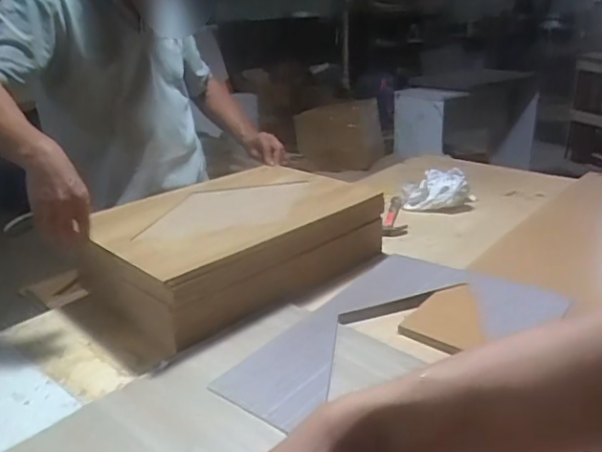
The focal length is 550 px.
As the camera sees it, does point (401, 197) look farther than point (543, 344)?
Yes

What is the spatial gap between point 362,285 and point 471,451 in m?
0.85

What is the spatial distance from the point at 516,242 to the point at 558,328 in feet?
4.23

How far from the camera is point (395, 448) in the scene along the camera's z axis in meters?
0.35

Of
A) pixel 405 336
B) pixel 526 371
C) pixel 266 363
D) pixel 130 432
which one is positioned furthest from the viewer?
pixel 405 336

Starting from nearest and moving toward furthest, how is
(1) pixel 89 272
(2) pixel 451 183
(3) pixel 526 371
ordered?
(3) pixel 526 371, (1) pixel 89 272, (2) pixel 451 183

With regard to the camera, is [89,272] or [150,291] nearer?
[150,291]

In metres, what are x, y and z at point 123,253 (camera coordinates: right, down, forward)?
(-0.316, 0.049, 0.976)

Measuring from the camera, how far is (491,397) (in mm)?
342

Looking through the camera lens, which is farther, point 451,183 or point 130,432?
point 451,183

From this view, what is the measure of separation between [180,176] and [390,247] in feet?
1.90

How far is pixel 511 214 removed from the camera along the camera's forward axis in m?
1.62

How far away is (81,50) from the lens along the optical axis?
1206 mm

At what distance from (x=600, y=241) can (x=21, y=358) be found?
155.8 centimetres

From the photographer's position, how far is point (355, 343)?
37.64 inches

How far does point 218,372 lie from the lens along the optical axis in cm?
88.3

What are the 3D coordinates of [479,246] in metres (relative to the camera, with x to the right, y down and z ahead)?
(0.497, 0.057, 1.525)

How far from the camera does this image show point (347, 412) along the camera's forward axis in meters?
0.35

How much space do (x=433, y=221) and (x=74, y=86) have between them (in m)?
1.00

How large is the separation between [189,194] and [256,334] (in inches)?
16.97

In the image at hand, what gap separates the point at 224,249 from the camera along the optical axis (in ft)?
3.36

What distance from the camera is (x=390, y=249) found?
4.782 ft

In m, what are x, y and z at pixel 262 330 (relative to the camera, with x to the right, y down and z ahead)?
(-0.071, 0.194, 1.012)
